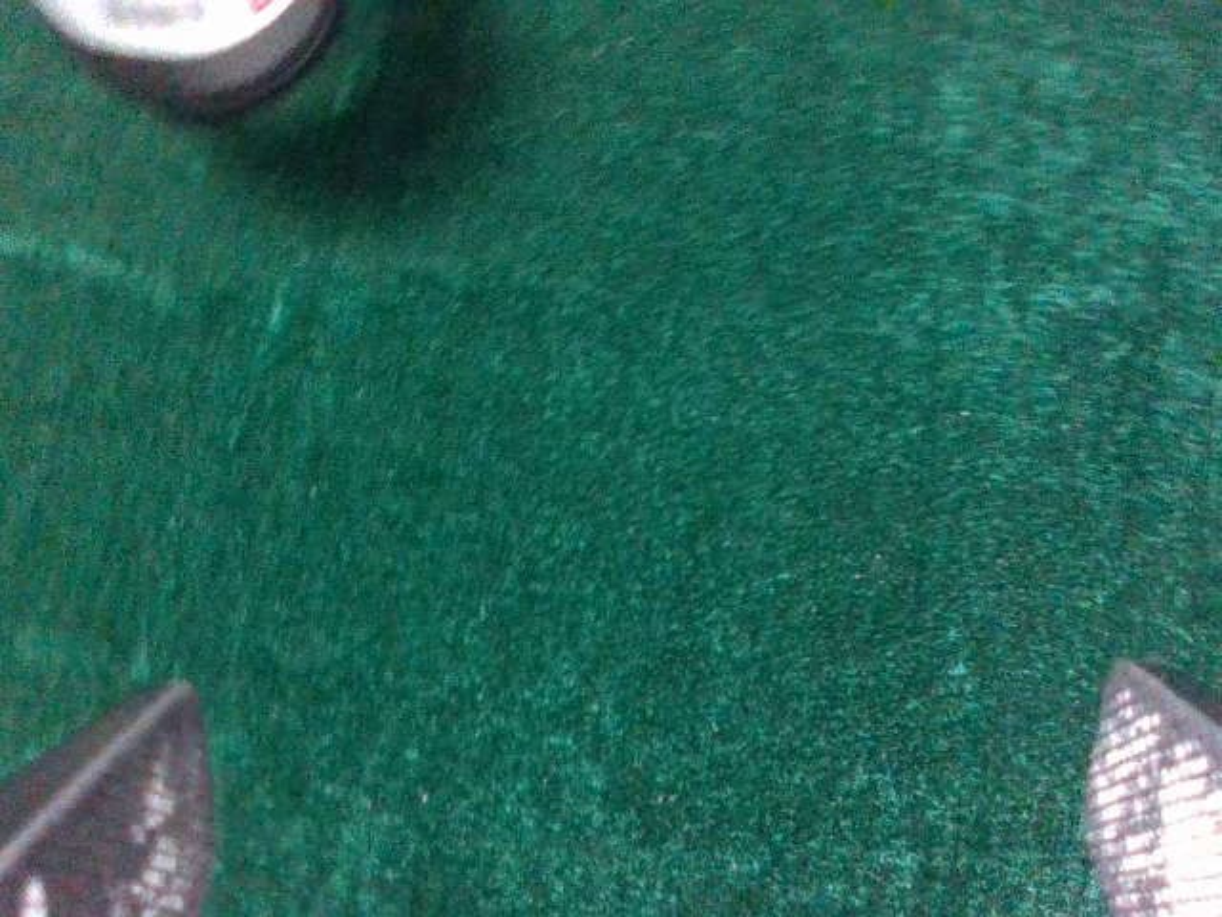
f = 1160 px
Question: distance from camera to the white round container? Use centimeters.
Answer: 30.2 cm

